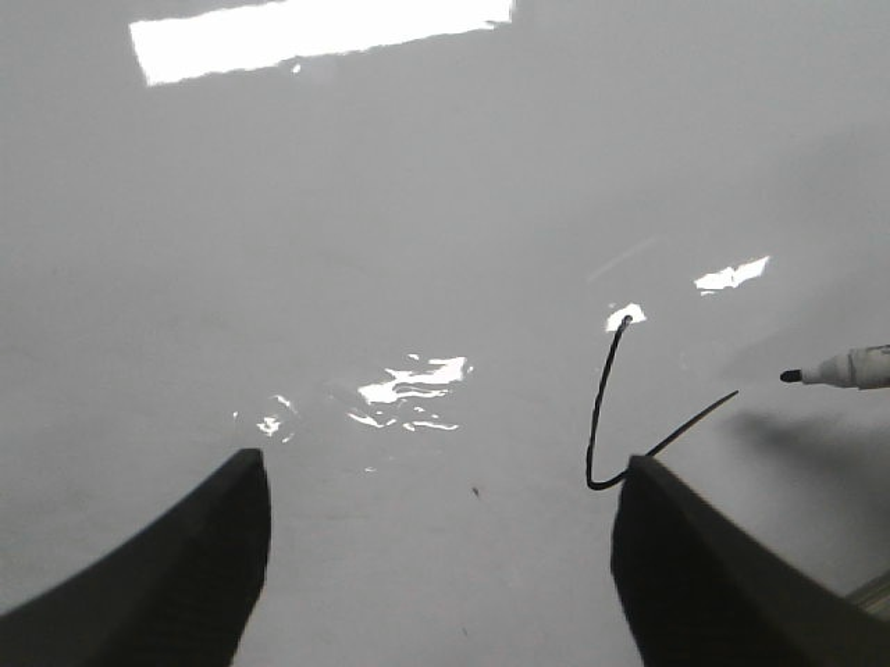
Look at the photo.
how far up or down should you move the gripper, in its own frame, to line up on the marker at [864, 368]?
down: 30 mm
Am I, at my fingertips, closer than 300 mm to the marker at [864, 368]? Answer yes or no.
yes
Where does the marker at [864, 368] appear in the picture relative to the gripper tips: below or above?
above
